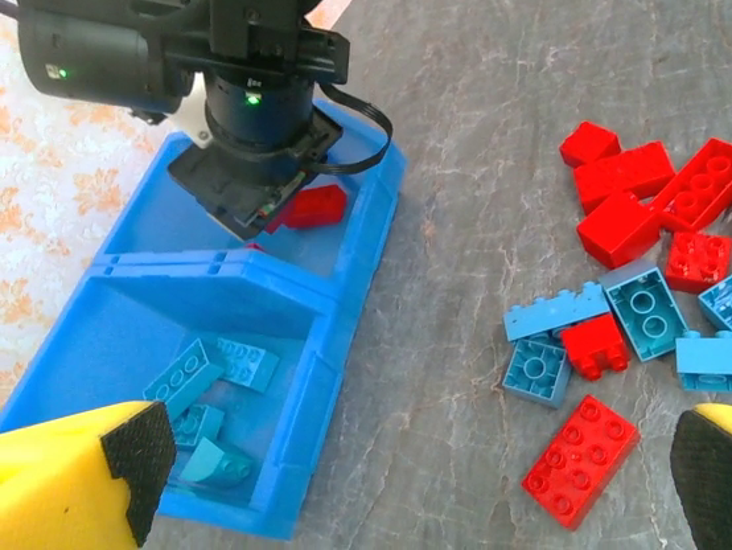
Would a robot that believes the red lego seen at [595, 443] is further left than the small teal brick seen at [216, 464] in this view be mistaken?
yes

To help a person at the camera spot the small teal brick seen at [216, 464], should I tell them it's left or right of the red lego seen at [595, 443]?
left

